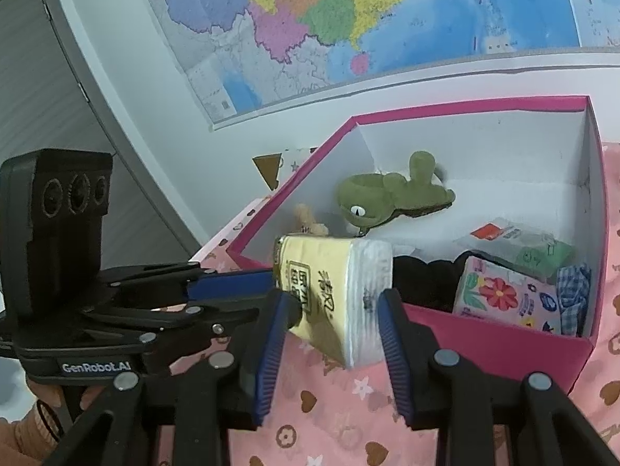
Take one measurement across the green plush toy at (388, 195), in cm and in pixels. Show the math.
Actual size ≈ 10.5 cm
Endpoints: (342, 213), (432, 179)
Apparent size = √((432 - 342)² + (213 - 179)²) = 96 px
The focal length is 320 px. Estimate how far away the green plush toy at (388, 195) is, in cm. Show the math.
Distance = focal length · actual size / apparent size = 320 · 10.5 / 96 = 35.0 cm
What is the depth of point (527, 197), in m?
0.291
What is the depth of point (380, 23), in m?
0.327
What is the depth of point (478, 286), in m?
0.174
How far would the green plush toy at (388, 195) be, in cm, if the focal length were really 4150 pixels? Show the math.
Distance = focal length · actual size / apparent size = 4150 · 10.5 / 96 = 453.9 cm
